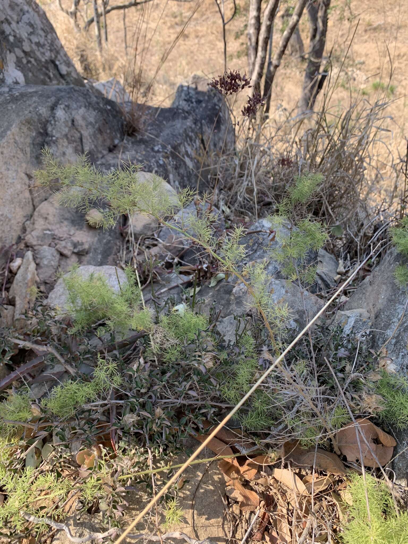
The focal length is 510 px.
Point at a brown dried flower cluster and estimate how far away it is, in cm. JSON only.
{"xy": [230, 83], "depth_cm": 99.2}
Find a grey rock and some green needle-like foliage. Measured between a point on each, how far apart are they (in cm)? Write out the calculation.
Grey rock: at (179, 140), depth ≈ 146.9 cm
Green needle-like foliage: at (108, 189), depth ≈ 87.2 cm
Difference in the image plane ≈ 25.4 cm
Depth difference = 146.9 − 87.2 = 59.7 cm
Total distance = √(difference in the image plane² + depth difference²) = √(25.4² + 59.7²) = 64.9 cm
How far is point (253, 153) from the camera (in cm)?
135.9
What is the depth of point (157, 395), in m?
0.814
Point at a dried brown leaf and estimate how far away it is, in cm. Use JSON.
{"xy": [313, 458], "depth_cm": 83.5}
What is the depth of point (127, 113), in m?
1.440
